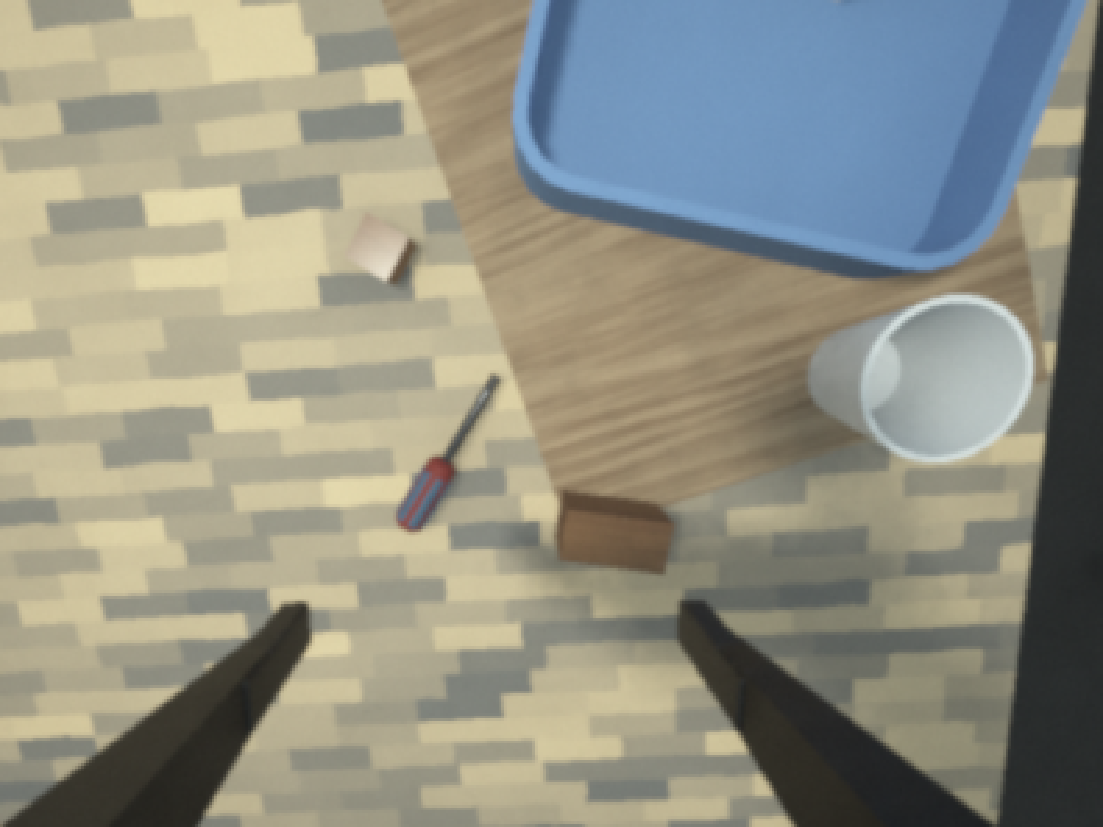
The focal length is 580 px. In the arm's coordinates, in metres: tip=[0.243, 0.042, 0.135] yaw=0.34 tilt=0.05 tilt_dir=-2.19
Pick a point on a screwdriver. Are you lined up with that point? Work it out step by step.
Screwdriver: at (438, 471)
Where the gripper would land: (508, 460)
Offset right in the image ≈ -0.041 m
Offset up in the image ≈ -0.003 m
Image right, in the arm's axes = (cos(yaw), sin(yaw)) = (cos(0.34), sin(0.34)) = (0.943, 0.333)
Image up, in the arm's axes = (-sin(yaw), cos(yaw)) = (-0.333, 0.943)
Move = offset right * image right + offset up * image up = -0.041 * (0.943, 0.333) + (-0.003) * (-0.333, 0.943) = (-0.038, -0.016) m
New position = tip + move = (0.243, 0.042) + (-0.038, -0.016) = (0.205, 0.026) m
Distance to move = sqrt((-0.038)^2 + (-0.016)^2) = 0.041 m
Lined up (within 0.02 m)? 0.041 >= 0.02, so no
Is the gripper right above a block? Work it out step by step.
Block: at (614, 533)
Where the gripper would land: (508, 460)
Offset right in the image ≈ 0.060 m
Offset up in the image ≈ -0.032 m
Image right, in the arm's axes = (cos(yaw), sin(yaw)) = (cos(0.34), sin(0.34)) = (0.943, 0.333)
Image up, in the arm's axes = (-sin(yaw), cos(yaw)) = (-0.333, 0.943)
Move = offset right * image right + offset up * image up = 0.060 * (0.943, 0.333) + (-0.032) * (-0.333, 0.943) = (0.067, -0.010) m
New position = tip + move = (0.243, 0.042) + (0.067, -0.010) = (0.310, 0.032) m
Distance to move = sqrt(0.067^2 + (-0.010)^2) = 0.068 m
Lined up (within 0.02 m)? 0.068 >= 0.02, so no
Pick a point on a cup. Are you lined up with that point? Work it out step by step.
Cup: at (928, 377)
Where the gripper would land: (508, 460)
Offset right in the image ≈ 0.232 m
Offset up in the image ≈ 0.053 m
Image right, in the arm's axes = (cos(yaw), sin(yaw)) = (cos(0.34), sin(0.34)) = (0.943, 0.333)
Image up, in the arm's axes = (-sin(yaw), cos(yaw)) = (-0.333, 0.943)
Move = offset right * image right + offset up * image up = 0.232 * (0.943, 0.333) + 0.053 * (-0.333, 0.943) = (0.201, 0.127) m
New position = tip + move = (0.243, 0.042) + (0.201, 0.127) = (0.444, 0.169) m
Distance to move = sqrt(0.201^2 + 0.127^2) = 0.238 m
Lined up (within 0.02 m)? 0.238 >= 0.02, so no
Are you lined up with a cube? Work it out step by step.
Cube: at (380, 249)
Where the gripper would land: (508, 460)
Offset right in the image ≈ -0.069 m
Offset up in the image ≈ 0.122 m
Image right, in the arm's axes = (cos(yaw), sin(yaw)) = (cos(0.34), sin(0.34)) = (0.943, 0.333)
Image up, in the arm's axes = (-sin(yaw), cos(yaw)) = (-0.333, 0.943)
Move = offset right * image right + offset up * image up = -0.069 * (0.943, 0.333) + 0.122 * (-0.333, 0.943) = (-0.106, 0.092) m
New position = tip + move = (0.243, 0.042) + (-0.106, 0.092) = (0.137, 0.134) m
Distance to move = sqrt((-0.106)^2 + 0.092^2) = 0.140 m
Lined up (within 0.02 m)? 0.140 >= 0.02, so no
